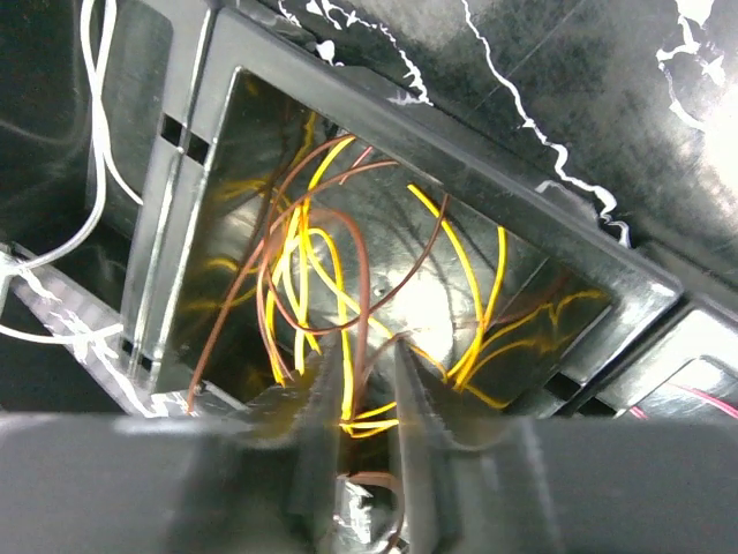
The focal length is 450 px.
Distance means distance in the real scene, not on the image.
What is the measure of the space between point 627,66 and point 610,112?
0.047 ft

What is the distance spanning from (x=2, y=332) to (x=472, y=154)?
11.88 inches

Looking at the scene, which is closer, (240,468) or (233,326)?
(240,468)

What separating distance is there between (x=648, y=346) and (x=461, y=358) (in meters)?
0.107

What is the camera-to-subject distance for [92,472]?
0.032m

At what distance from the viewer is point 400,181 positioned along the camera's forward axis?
0.183 meters

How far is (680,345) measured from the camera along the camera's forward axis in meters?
0.094

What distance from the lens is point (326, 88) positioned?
0.100 m

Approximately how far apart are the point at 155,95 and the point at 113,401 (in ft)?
0.649

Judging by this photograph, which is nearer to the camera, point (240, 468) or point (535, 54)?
point (240, 468)

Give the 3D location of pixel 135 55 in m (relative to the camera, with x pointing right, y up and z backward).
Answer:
(-0.109, 0.104, -0.205)

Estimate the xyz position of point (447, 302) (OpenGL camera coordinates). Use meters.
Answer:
(0.032, -0.009, -0.196)

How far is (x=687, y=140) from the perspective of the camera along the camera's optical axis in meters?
0.145

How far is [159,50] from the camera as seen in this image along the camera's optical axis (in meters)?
0.201

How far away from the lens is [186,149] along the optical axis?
121mm

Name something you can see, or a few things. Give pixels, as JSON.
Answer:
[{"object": "brown cable", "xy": [363, 266]}]

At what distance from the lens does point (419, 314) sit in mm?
204
